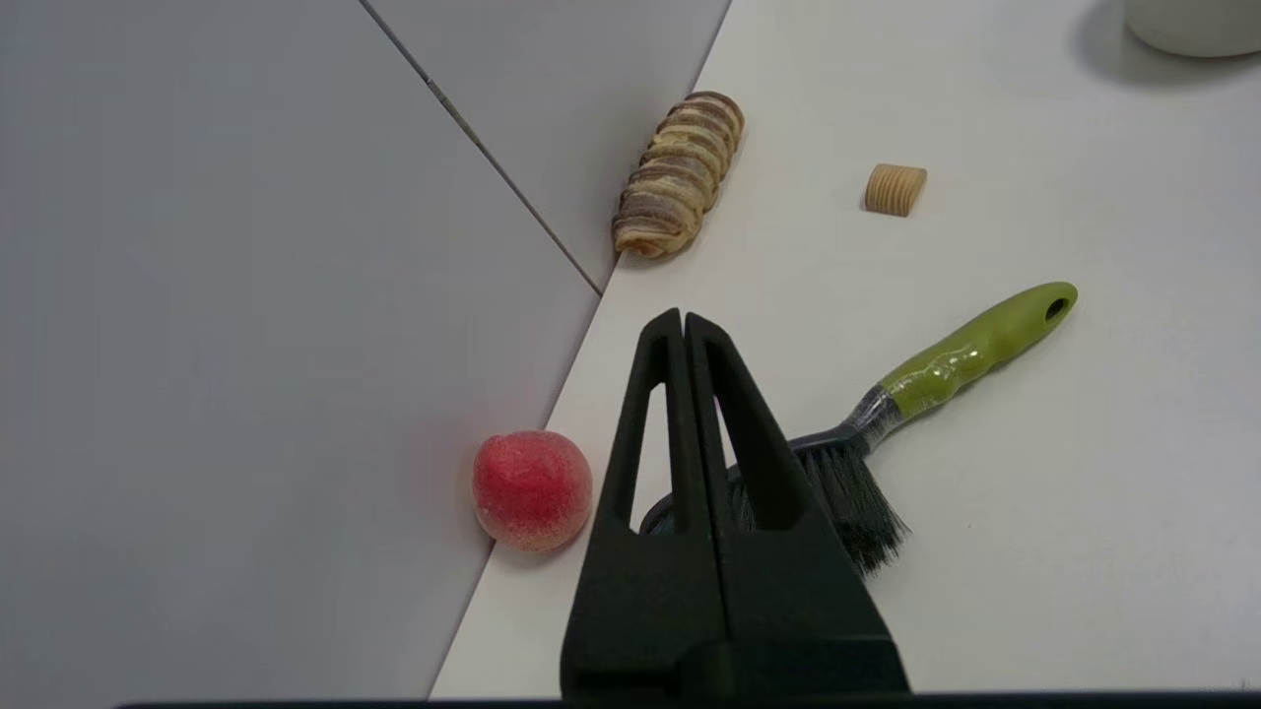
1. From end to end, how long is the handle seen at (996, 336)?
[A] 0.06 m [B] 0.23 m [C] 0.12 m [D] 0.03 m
C
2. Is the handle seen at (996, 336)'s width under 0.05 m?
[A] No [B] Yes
B
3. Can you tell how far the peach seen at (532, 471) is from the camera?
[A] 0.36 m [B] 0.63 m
A
